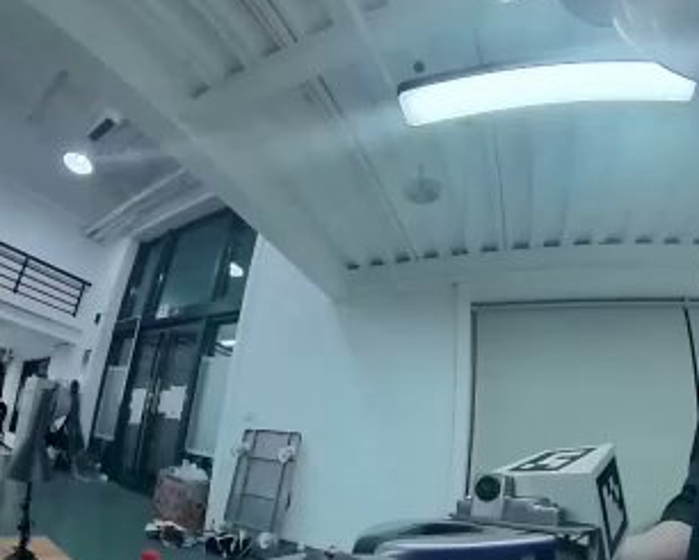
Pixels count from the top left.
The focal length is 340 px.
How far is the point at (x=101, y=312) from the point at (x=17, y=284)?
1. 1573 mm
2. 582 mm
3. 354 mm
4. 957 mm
1. 1573 mm
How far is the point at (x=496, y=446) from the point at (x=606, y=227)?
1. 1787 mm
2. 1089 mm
1. 1787 mm
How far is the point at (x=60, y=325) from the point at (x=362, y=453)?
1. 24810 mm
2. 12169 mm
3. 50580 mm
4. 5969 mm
4. 5969 mm
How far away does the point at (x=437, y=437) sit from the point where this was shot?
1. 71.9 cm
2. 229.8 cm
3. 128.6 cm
2. 229.8 cm
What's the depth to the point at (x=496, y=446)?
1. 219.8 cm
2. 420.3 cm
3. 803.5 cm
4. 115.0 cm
1. 219.8 cm
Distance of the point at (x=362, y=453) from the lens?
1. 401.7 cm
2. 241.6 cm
2. 241.6 cm
